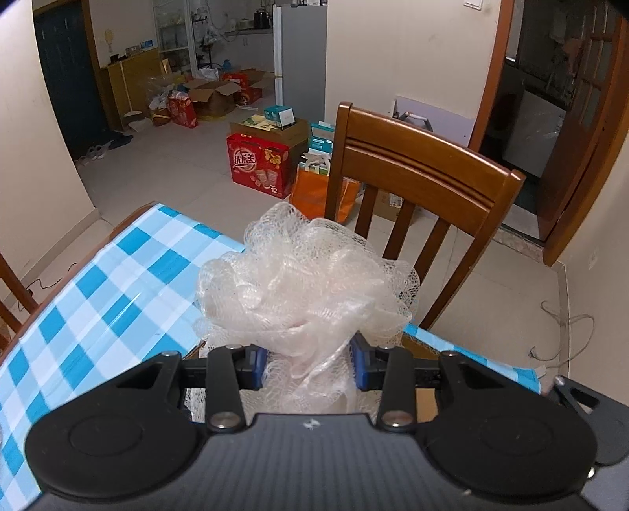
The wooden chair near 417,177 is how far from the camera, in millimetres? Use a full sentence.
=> The depth of the wooden chair near 417,177 is 531 millimetres.
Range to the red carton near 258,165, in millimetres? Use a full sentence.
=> From where the picture was taken, the red carton near 258,165 is about 1645 millimetres away.
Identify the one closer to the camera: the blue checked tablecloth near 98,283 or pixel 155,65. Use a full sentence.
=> Between the blue checked tablecloth near 98,283 and pixel 155,65, the one closer to the camera is the blue checked tablecloth near 98,283.
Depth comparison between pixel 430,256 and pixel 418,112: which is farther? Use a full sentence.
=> Of pixel 430,256 and pixel 418,112, the camera is farther from pixel 418,112.
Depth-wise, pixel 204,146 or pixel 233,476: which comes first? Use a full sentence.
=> Comparing pixel 204,146 with pixel 233,476, the nearer to the camera is pixel 233,476.
